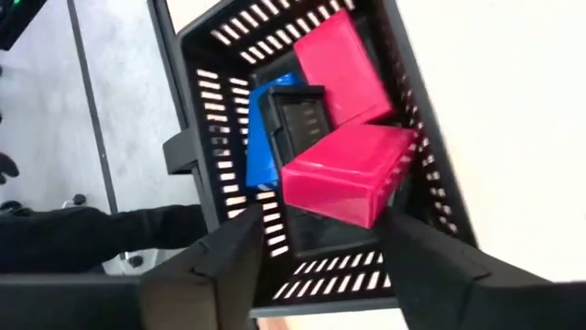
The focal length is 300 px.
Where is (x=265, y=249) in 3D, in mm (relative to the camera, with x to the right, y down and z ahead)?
(-15, 46, 166)

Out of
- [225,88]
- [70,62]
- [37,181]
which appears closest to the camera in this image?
[225,88]

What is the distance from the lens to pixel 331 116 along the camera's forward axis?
0.161m

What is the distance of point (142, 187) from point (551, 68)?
1.598 metres

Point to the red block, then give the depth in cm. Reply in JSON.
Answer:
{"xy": [343, 174], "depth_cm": 9.4}

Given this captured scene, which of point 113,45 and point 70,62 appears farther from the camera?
point 70,62

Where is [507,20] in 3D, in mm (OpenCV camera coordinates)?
(101, -69, 138)

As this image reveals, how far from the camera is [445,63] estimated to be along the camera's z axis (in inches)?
5.94

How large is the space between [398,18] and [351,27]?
46 millimetres

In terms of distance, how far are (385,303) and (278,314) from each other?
0.159 ft

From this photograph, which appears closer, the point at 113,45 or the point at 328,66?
the point at 328,66

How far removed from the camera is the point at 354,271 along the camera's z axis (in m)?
0.142

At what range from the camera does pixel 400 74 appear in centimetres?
12.8

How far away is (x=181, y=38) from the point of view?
0.163m

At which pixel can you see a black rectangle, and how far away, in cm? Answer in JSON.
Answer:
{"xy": [298, 119], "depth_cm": 14.9}

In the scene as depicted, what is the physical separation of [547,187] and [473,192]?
28 millimetres

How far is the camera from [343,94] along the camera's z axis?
0.157m

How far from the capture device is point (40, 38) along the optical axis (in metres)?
2.095

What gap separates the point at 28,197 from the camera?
211.7 cm
